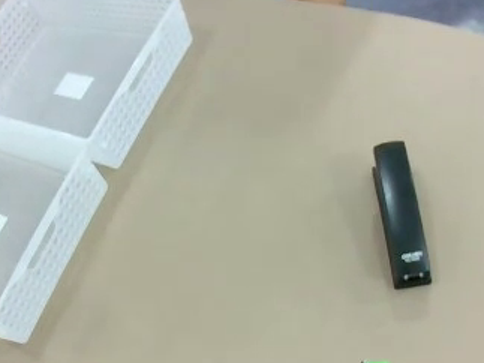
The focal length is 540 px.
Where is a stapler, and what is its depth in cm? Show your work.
Pixel: (397, 216)
Edge pixels: (387, 143), (413, 285)
Span in the image = √((413 − 387)² + (285 − 143)²) = 144 px
Real span ≈ 11.9 cm
Distance = focal length × real span / span in the image = 540 × 11.9 / 144 = 44.6 cm
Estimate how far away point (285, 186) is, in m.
0.516
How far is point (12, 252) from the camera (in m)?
0.592
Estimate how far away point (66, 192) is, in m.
0.516
